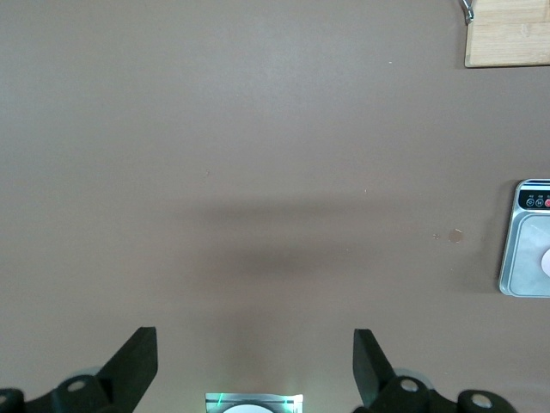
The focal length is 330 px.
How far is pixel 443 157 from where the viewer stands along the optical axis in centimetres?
53.7

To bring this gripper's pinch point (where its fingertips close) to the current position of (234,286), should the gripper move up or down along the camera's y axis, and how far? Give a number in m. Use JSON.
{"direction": "down", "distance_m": 0.075}

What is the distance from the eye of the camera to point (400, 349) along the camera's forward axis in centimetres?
62.6

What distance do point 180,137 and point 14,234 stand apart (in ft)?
1.18

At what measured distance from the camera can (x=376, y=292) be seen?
599 millimetres

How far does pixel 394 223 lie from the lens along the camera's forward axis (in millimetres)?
566

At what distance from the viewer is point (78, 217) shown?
582mm

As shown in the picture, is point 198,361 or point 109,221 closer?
point 109,221

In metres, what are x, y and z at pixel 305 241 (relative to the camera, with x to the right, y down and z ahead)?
(0.048, 0.054, 0.579)

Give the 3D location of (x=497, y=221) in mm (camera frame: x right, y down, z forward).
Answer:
(372, 19, 560)

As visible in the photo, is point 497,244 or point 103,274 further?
point 103,274

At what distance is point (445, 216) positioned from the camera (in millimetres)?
561

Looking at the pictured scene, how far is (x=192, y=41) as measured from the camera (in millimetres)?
506

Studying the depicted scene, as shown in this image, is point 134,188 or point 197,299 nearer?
point 134,188

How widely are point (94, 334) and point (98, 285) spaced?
108mm

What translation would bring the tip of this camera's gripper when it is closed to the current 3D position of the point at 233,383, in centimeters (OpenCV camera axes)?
(-7.8, 28.1, 49.4)

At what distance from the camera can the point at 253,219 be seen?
1.880 ft

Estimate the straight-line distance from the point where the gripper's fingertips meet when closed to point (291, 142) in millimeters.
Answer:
414

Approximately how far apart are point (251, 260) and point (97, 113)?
0.35m

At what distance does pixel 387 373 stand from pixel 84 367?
0.74m

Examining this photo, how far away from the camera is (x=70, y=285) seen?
2.019 ft

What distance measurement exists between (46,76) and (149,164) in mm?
207

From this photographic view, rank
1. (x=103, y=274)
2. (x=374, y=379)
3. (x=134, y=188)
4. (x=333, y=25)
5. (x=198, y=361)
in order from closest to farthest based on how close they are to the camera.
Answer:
(x=374, y=379), (x=333, y=25), (x=134, y=188), (x=103, y=274), (x=198, y=361)

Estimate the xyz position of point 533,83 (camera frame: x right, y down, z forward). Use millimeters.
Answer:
(390, -194, 504)

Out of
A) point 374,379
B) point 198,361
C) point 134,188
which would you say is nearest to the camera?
point 374,379

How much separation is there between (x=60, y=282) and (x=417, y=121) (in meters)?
0.69

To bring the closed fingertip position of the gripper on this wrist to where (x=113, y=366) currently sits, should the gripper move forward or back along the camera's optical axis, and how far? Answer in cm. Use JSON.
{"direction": "back", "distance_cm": 4.8}
